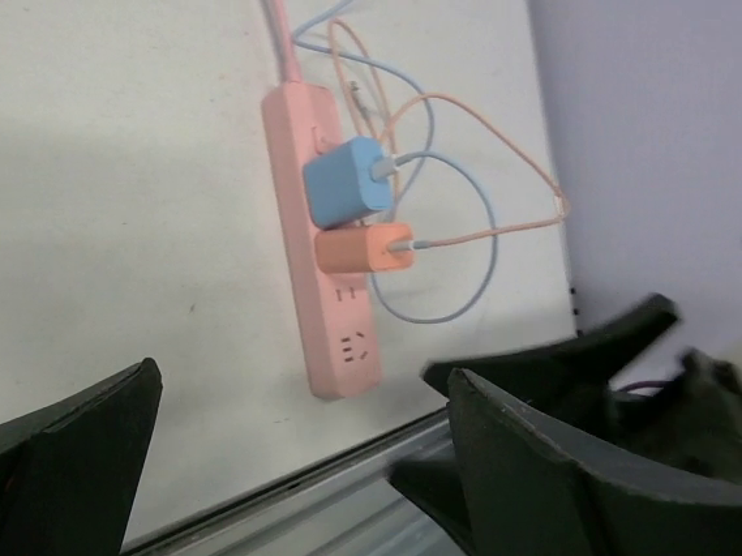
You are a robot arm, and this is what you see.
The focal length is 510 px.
- Out of the power strip and the orange plug at column 352, row 248, which is closer to where the gripper's fingertips are?
- The orange plug.
- Assume the gripper stays where it is. Does the blue plug at column 343, row 192 need to move right to align with it? Yes or no?
- No.
